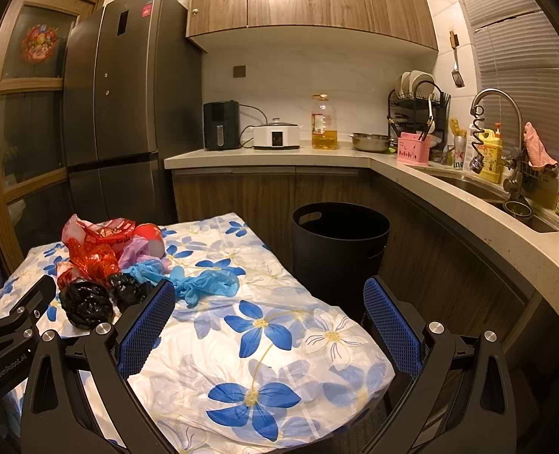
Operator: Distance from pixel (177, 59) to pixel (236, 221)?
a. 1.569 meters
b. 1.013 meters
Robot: b
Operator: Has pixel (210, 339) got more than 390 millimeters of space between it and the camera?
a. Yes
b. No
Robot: b
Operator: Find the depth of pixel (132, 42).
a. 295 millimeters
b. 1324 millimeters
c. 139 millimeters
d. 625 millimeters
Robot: d
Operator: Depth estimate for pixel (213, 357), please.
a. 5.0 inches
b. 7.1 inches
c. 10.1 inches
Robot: c
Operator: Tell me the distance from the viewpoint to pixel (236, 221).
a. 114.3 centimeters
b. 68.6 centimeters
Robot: b
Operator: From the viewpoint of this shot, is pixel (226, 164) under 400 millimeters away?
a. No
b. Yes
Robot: a
